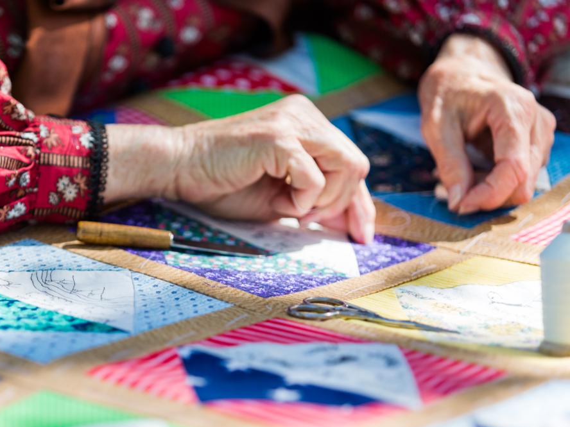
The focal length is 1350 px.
estimated 3D distance, the scissors at (351, 313) to the quilt square at (296, 377) - 8.4 centimeters
estimated 3D distance, pixel (260, 307) to the purple floral fabric patch at (255, 268) - 7.0 centimeters
estimated 3D distance, pixel (435, 253) to pixel (568, 9) - 34.4 centimeters
closer to viewer pixel (155, 208) vs the scissors at (351, 313) - the scissors at (351, 313)
pixel (568, 9) depth (from camera) - 113.1 centimeters
